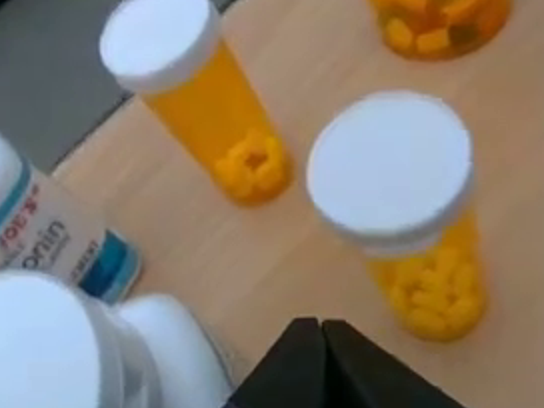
The spot at pixel (x=519, y=41) further away than the spot at pixel (x=379, y=309)? Yes or no?
Answer: yes
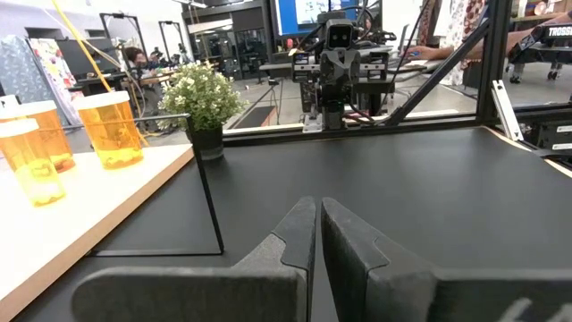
The spot at pixel (x=97, y=255) further away than the spot at pixel (x=542, y=266)? Yes or no?
Answer: yes
